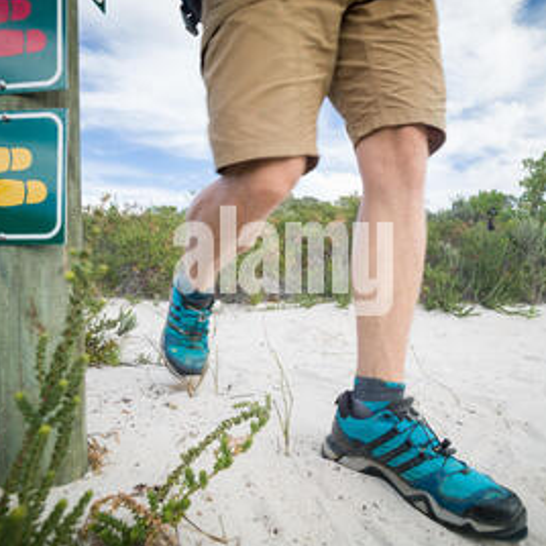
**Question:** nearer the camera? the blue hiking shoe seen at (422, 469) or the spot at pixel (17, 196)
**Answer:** the spot at pixel (17, 196)

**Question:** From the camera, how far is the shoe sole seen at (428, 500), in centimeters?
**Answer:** 66.9 centimetres

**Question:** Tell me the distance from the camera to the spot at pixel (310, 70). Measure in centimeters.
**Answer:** 70.2 centimetres

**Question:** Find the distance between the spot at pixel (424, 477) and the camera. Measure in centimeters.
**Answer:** 68.5 centimetres

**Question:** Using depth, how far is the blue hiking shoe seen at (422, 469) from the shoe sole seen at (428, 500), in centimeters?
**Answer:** 3.9 centimetres

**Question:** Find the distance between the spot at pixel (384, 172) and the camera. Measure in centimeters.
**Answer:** 76.0 centimetres

